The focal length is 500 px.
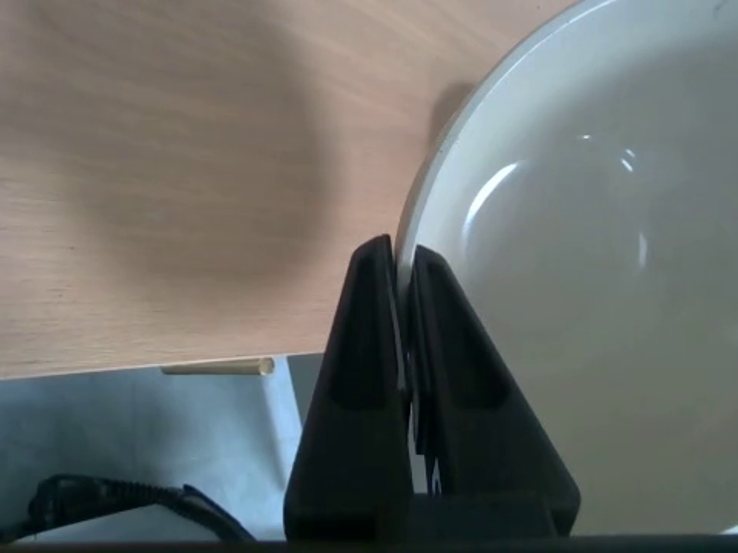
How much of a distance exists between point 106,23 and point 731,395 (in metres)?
0.23

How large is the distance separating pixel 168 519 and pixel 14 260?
64.4 centimetres

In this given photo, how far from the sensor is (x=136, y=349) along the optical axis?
0.449 ft

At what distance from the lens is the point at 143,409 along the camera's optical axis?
0.86 meters

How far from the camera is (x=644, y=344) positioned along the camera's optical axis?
177 millimetres

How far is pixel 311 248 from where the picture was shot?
19.0 cm

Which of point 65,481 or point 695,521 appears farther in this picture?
point 65,481

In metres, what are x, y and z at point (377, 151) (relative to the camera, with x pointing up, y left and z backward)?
(0.057, -0.004, -0.230)

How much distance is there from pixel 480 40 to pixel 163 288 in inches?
10.90

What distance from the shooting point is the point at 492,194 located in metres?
0.16

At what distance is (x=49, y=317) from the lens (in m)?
0.12

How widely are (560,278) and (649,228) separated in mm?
36

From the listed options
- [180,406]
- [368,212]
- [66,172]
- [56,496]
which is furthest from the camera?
[180,406]

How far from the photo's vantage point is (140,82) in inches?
6.06

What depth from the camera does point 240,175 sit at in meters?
0.17

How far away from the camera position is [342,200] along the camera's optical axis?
8.15 inches

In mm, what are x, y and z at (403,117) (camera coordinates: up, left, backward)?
(79, -17, -249)

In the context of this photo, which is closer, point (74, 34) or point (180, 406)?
point (74, 34)

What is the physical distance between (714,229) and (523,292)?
0.07m

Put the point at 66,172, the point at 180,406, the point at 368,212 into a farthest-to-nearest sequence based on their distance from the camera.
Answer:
the point at 180,406, the point at 368,212, the point at 66,172

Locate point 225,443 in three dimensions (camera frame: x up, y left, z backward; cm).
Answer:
(-32.9, 28.3, -97.2)

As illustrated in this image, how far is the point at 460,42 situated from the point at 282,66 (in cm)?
15.6

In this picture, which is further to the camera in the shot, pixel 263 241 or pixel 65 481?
pixel 65 481
